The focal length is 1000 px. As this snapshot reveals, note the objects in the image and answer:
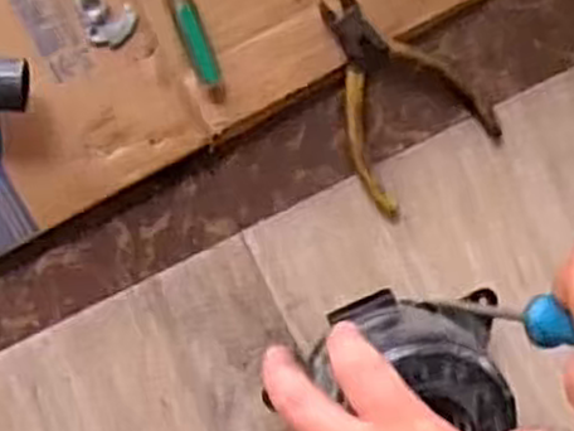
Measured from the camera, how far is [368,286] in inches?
21.47

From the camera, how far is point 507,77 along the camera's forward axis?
21.40 inches

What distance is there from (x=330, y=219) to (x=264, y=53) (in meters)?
0.097

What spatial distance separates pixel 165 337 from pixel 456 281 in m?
0.162

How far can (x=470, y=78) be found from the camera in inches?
21.02

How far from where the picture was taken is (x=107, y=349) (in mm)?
532

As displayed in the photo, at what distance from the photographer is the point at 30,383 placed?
53.3cm

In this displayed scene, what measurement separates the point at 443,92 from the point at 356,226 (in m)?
0.085

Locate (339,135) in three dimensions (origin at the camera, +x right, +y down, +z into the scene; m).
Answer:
(0.028, -0.043, 0.538)

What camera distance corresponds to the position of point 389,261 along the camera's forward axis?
21.48 inches

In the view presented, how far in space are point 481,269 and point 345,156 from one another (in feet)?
0.322

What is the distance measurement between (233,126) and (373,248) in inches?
4.03

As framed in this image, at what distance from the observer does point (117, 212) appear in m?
0.522

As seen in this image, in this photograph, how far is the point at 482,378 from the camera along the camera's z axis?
0.487 meters

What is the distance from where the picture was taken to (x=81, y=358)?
532 millimetres

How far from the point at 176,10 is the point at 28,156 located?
0.106 metres

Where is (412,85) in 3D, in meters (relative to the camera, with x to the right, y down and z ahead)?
(0.067, -0.070, 0.538)

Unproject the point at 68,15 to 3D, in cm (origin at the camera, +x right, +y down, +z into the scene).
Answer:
(-10.9, -10.0, 49.5)
